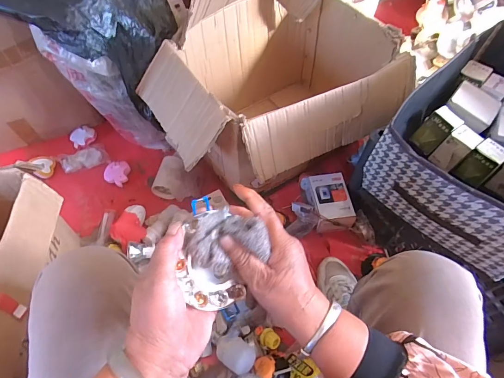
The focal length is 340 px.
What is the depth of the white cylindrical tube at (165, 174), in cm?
96.4
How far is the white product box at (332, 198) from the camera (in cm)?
91.3
